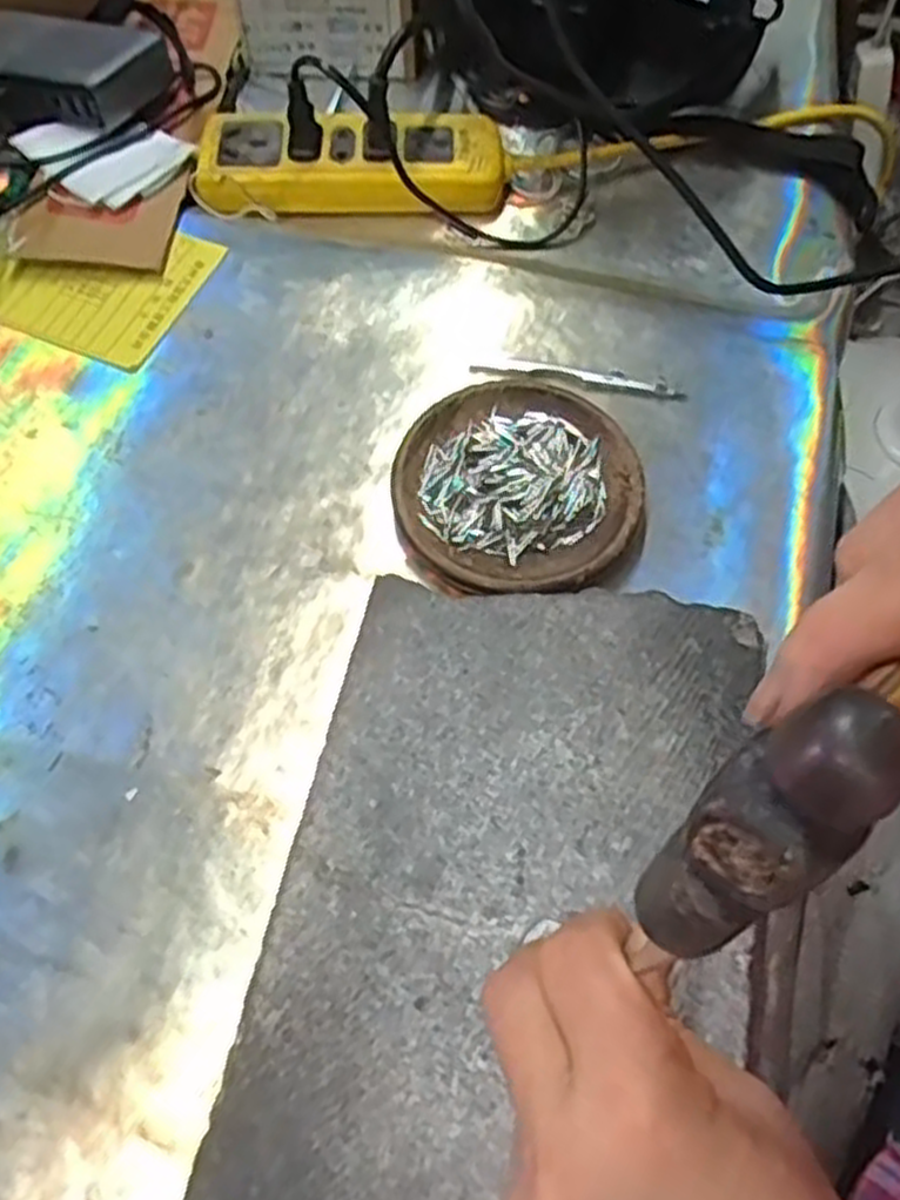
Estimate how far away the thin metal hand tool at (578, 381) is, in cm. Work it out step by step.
Edge pixels: (470, 365), (685, 395)
Real span across the line of sight: about 11.0 cm
Apparent span = sqrt((685 - 470)^2 + (395 - 365)^2) = 217 px
Focal length: about 940 px
Distance = focal length * real span / apparent span = 940 * 11.0 / 217 = 47.6 cm
